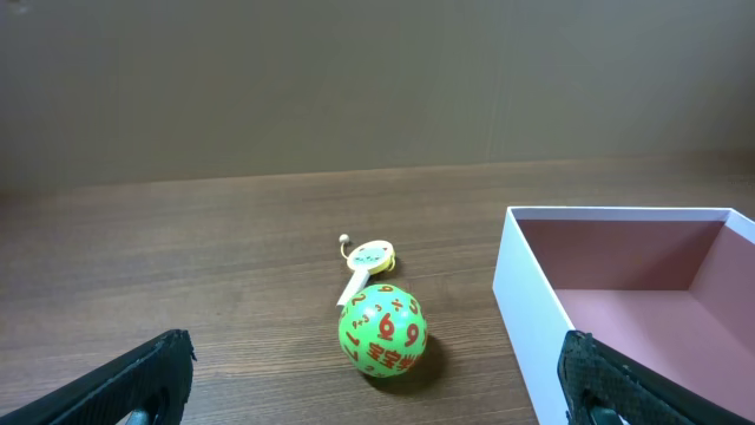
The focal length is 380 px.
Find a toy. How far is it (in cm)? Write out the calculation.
Pixel: (381, 324)
Edges: (356, 293), (410, 366)
Size in pixels = sqrt((410 - 356)^2 + (366 - 293)^2) = 91 px
Physical size: about 6.3 cm
Distance = focal length * physical size / size in pixels = 380 * 6.3 / 91 = 26.3 cm
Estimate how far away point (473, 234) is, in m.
0.460
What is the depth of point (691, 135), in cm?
67.8
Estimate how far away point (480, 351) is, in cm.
31.0
